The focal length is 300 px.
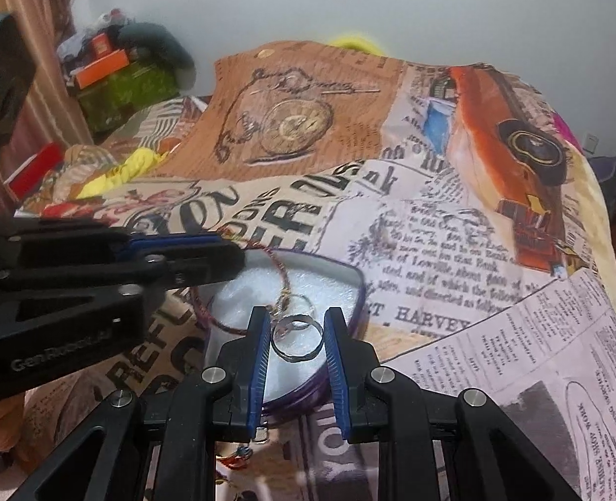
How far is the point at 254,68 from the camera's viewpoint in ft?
1.700

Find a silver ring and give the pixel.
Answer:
(297,341)

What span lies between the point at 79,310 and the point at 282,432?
0.117 m

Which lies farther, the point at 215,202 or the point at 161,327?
the point at 215,202

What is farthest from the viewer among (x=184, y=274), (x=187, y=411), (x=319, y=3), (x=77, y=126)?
(x=77, y=126)

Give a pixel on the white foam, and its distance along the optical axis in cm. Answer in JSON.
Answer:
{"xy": [243, 291], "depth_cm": 17.6}

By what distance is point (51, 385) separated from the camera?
0.142 metres

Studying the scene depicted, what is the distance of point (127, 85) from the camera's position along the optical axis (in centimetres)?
116.8

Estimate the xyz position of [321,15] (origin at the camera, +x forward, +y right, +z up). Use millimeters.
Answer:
(1033, 73, 1016)

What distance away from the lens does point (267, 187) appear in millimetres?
291

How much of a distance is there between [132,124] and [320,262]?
1147mm

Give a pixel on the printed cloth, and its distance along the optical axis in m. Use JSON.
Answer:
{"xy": [450, 222], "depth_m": 0.221}

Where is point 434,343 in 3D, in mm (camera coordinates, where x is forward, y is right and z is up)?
(162, 74, -54)

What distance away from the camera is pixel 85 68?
3.177ft

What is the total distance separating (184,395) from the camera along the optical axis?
0.069 metres

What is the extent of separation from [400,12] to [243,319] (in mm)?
1322

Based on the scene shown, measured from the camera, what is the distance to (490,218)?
22.8 cm

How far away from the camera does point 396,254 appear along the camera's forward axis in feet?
0.675

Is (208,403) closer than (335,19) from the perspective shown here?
Yes

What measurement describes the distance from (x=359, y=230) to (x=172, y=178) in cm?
38.2
